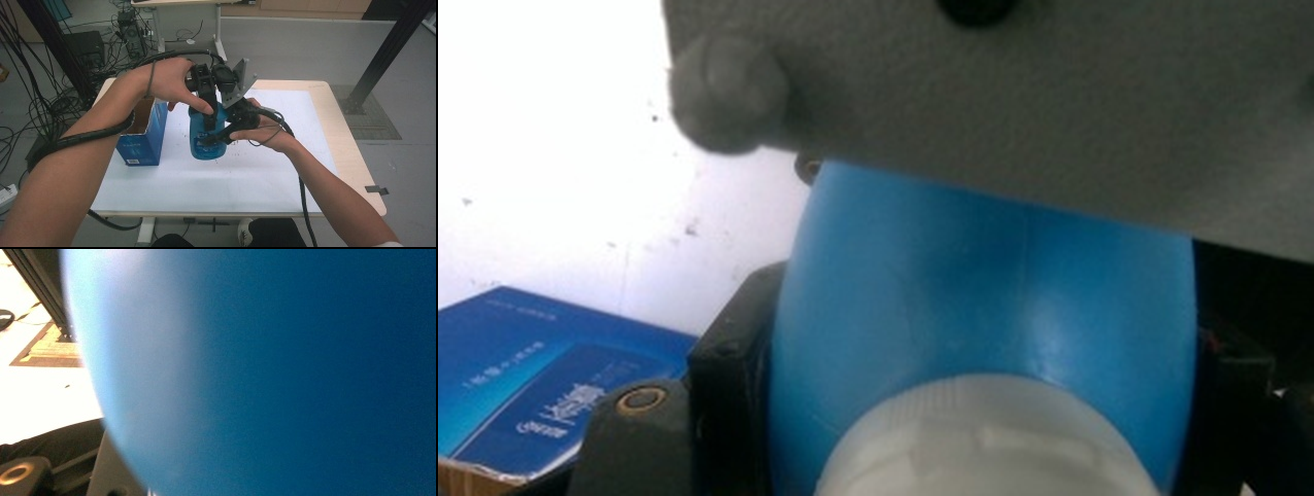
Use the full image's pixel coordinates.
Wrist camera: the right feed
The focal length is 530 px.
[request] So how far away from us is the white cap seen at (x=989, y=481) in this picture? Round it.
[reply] Estimated at 5cm.
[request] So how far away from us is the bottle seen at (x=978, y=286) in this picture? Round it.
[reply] Estimated at 7cm.
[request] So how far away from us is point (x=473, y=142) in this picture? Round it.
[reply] Estimated at 36cm.
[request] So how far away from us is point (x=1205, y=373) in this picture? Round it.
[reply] Estimated at 8cm.
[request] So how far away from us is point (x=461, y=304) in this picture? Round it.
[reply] Estimated at 35cm.
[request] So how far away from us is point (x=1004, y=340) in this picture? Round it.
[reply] Estimated at 7cm.
